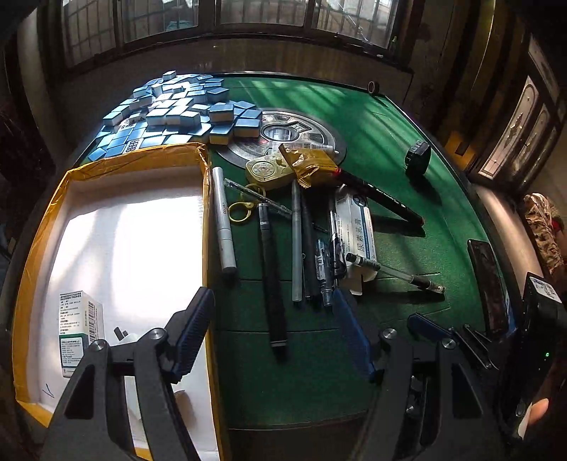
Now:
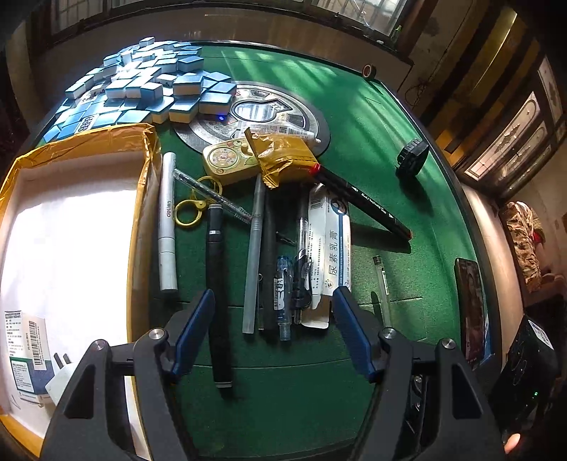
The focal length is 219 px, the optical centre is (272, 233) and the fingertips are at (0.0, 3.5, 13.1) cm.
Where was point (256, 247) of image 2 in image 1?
[298, 233]
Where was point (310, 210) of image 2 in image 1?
[337, 205]
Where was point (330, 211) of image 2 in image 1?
[353, 204]
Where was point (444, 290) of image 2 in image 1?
[460, 267]
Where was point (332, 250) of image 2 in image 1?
[358, 232]
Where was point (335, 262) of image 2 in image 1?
[362, 241]
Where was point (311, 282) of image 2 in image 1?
[344, 257]
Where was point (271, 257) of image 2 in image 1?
[311, 241]
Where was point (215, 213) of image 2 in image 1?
[263, 209]
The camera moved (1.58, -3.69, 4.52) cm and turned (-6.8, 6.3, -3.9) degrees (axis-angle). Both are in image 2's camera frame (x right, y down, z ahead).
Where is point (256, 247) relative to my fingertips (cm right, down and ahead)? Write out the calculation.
Match in image 1: (298, 233)
Lens distortion: small
With the camera's turn undone = (298, 233) rotated by (6.8, -6.3, 3.9) degrees = (275, 208)
Disparity in y = 208 - 247 = -39 px
Pixels from centre = 208 - 233 = -25 px
Depth = (focal length × move down - pixels from centre × move ahead) / disparity = (219 × (-3.69) - (-25) × 4.52) / (-39) = (-808.11 - (-113)) / (-39) = -695.11 / (-39) = 17.8 cm
Right of the camera = (x - centre x) × depth / focal length = (256 - 272) × 17.8 / 219 = -1.3 cm
Down from the camera = (y - centre y) × depth / focal length = (247 - 233) × 17.8 / 219 = 1.1 cm
Offset = (right, down, depth) - fingertips = (-1.3, 1.1, 17.8) - (0.0, 3.5, 13.1) = (-1.3, -2.4, 4.7) cm
Between the fingers? no
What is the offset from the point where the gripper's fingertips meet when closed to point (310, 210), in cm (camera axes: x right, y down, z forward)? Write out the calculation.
Match in image 1: (337, 205)
Lens distortion: small
With the camera's turn undone = (337, 205) rotated by (6.8, -6.3, 3.9) degrees = (315, 183)
Disparity in y = 183 - 210 = -27 px
Pixels from centre = 183 - 233 = -50 px
Depth = (focal length × move down - pixels from centre × move ahead) / disparity = (219 × (-3.69) - (-50) × 4.52) / (-27) = (-808.11 - (-226)) / (-27) = -582.11 / (-27) = 21.6 cm
Right of the camera = (x - centre x) × depth / focal length = (310 - 272) × 21.6 / 219 = 3.7 cm
Down from the camera = (y - centre y) × depth / focal length = (210 - 233) × 21.6 / 219 = -2.3 cm
Offset = (right, down, depth) - fingertips = (3.7, -2.3, 21.6) - (0.0, 3.5, 13.1) = (3.7, -5.8, 8.5) cm
Between the fingers? no
